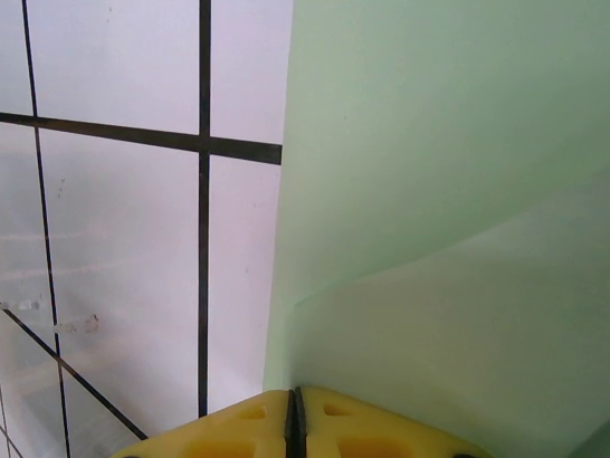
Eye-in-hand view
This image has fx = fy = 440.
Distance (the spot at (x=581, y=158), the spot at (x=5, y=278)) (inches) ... 9.8
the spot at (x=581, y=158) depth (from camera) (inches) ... 2.2
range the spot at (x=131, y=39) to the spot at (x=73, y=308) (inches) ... 4.2
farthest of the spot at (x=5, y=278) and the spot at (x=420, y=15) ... spot at (x=5, y=278)
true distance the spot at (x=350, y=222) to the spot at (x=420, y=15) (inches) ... 1.3
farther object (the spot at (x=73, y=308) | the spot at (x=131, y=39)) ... spot at (x=73, y=308)
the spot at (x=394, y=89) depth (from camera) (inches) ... 2.7
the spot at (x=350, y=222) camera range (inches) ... 3.1
